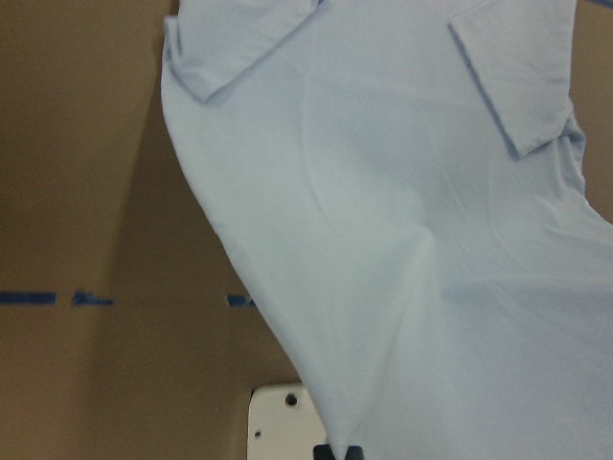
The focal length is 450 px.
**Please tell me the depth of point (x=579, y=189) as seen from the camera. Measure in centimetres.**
53.8 cm.

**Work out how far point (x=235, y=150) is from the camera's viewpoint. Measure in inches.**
15.6 in.

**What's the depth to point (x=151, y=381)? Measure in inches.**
15.7 in.

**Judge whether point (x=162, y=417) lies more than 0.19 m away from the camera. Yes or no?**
Yes.

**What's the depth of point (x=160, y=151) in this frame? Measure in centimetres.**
40.2 cm.

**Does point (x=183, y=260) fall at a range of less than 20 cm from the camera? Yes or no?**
No.

